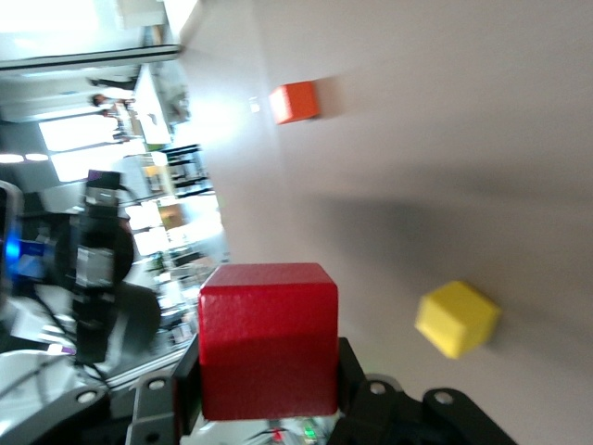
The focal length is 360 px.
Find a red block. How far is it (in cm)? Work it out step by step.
Position in the image: (269, 315)
Edges: (200, 342), (338, 340)
Apparent size = sqrt((338 - 200)**2 + (342 - 340)**2) = 138 px
True size ~ 5.2 cm
Depth = focal length * true size / apparent size = 360 * 5.2 / 138 = 13.6 cm
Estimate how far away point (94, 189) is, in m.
0.30
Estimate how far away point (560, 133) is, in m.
0.25
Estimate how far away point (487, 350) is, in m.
0.37
